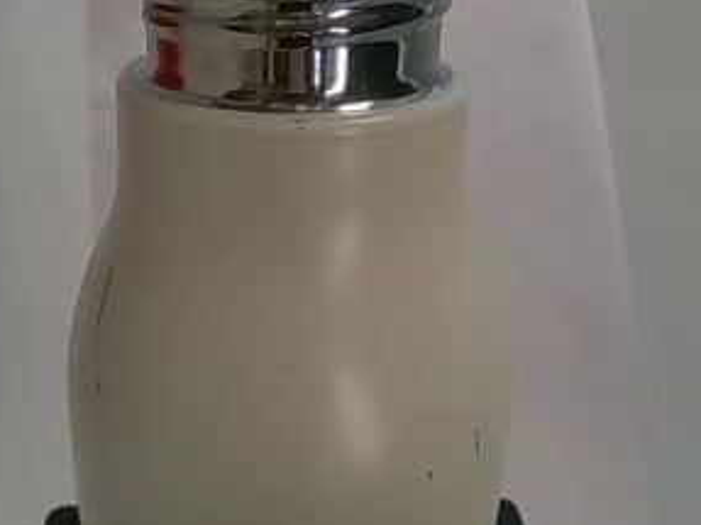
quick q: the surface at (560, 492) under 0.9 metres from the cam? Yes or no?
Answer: Yes.
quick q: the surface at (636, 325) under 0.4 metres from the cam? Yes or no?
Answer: No.
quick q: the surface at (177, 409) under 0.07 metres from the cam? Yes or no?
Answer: No.
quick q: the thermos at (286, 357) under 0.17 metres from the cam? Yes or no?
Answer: Yes.
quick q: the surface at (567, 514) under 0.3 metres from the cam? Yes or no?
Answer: No.
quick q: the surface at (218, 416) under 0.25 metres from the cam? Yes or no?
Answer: Yes.
